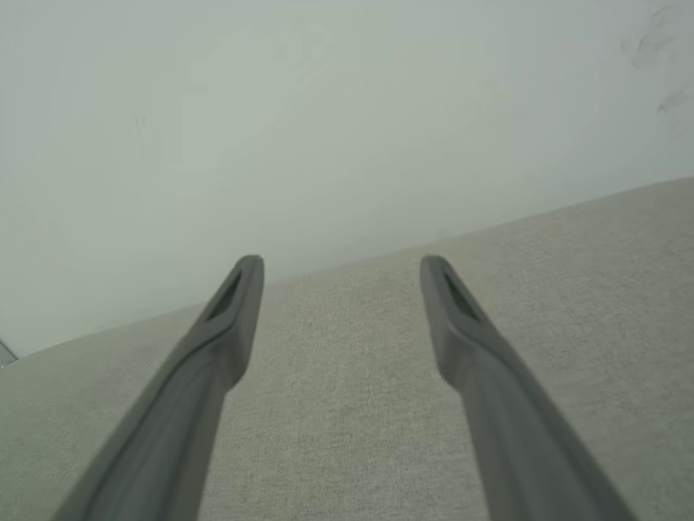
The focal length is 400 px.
camera to the point at x=343, y=194 distance pls
In cm, please. Answer in JSON.
=> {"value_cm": 65.4}
Say how far the point at x=395, y=259 is from the point at x=343, y=194. In cm, please. Answer in JSON.
=> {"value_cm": 21.6}
What's the range from the camera to the point at x=431, y=29? In cm, please. Answer in JSON.
=> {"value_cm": 52.8}
Is the point at x=385, y=67 less than 44 cm from the camera? Answer in JSON.
=> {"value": false}
Depth difference? the point at x=395, y=259 vs. the point at x=301, y=499. In cm, please. Answer in JSON.
=> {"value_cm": 23.2}
what depth is the point at x=526, y=76 at
In cm, please. Answer in JSON.
=> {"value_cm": 54.4}
Work out how far the point at x=541, y=182 is from the camera's viewpoint. In cm, please. Answer in JSON.
=> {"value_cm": 61.4}
